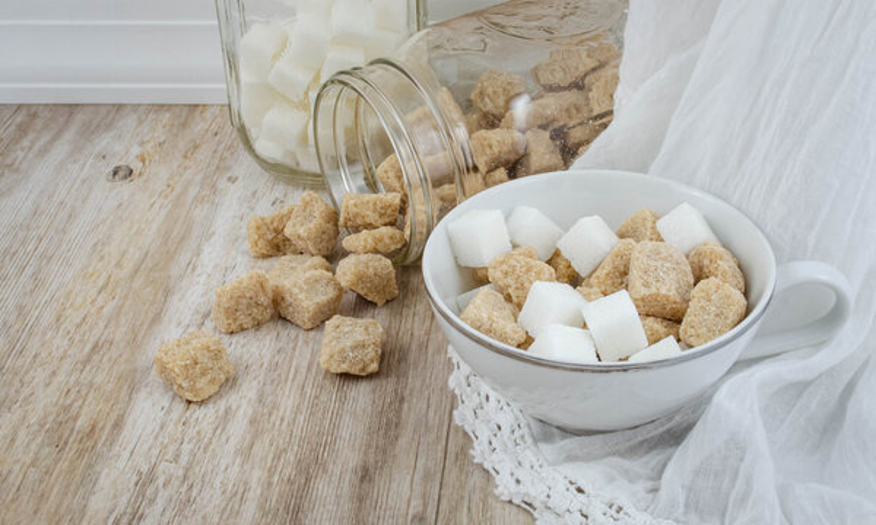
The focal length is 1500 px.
[INFO] the white teacup max extent (meters): 0.11
[INFO] width (the brown sugar cube at pixel (193,365)) (meters): 0.02
[INFO] sensor-to-white teacup distance (meters): 0.38
[INFO] the raw sugar cube at pixel (659,280) depth (meters): 0.41
